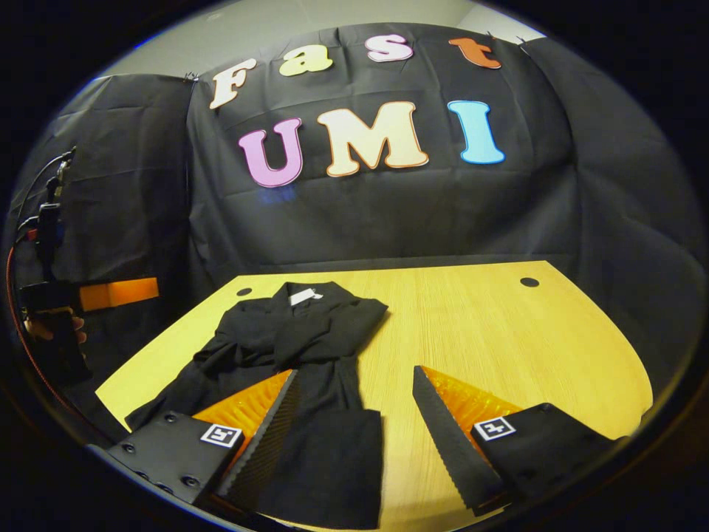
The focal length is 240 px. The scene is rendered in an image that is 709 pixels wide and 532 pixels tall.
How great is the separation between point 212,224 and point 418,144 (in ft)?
3.138

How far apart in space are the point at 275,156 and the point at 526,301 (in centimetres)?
98.2

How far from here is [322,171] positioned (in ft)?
2.742

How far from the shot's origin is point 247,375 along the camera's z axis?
1.118 ft

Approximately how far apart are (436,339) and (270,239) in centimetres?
82.1

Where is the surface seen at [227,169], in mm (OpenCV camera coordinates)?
(-548, -496, 887)

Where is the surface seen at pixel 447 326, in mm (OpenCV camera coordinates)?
(173, 123, 416)

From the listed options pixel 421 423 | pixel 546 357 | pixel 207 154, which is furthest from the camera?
pixel 207 154

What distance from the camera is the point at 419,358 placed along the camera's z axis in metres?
0.343

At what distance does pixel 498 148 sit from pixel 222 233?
1.213m

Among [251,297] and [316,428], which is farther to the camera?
[251,297]

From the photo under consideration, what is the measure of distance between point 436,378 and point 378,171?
0.815m

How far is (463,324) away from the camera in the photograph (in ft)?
1.356

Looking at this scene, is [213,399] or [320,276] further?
[320,276]

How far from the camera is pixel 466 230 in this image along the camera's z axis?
81.4cm

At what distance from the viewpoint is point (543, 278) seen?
518mm

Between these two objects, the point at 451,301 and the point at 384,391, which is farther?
the point at 451,301

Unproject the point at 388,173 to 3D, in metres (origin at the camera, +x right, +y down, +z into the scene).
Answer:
(0.118, -0.370, 0.792)

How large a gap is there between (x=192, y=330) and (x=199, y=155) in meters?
0.928

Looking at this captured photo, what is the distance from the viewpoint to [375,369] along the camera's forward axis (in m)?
0.336

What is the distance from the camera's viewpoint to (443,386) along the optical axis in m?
0.108

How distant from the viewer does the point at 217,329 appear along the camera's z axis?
0.488 m

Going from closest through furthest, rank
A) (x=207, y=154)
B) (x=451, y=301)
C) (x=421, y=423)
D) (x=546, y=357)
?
(x=421, y=423) < (x=546, y=357) < (x=451, y=301) < (x=207, y=154)
